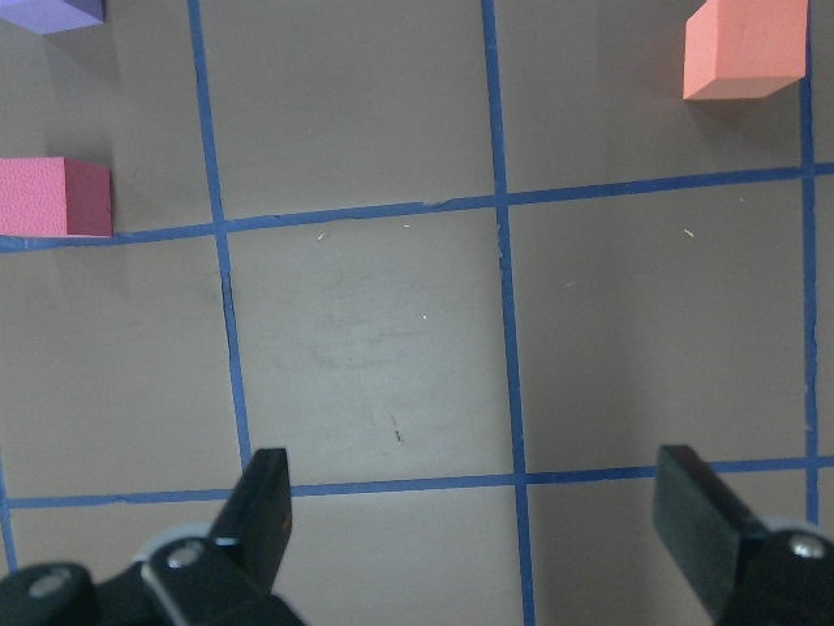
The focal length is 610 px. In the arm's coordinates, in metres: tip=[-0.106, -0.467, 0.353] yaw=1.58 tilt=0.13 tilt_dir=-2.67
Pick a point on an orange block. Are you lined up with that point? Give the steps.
Orange block: pixel (746, 44)
Spot straight below the gripper: (476, 319)
Offset right in the image ~ 0.185 m
Offset up in the image ~ 0.194 m
Image right, in the arm's axes = (cos(yaw), sin(yaw)) = (cos(1.58), sin(1.58)) = (-0.009, 1.000)
Image up, in the arm's axes = (-sin(yaw), cos(yaw)) = (-1.000, -0.009)
Move = offset right * image right + offset up * image up = 0.185 * (-0.009, 1.000) + 0.194 * (-1.000, -0.009) = (-0.196, 0.183) m
Target = tip + move = (-0.106, -0.467) + (-0.196, 0.183) = (-0.302, -0.284) m
Length of the move = sqrt((-0.196)**2 + 0.183**2) = 0.268 m
Lined up (within 0.02 m)? 0.268 >= 0.02, so no
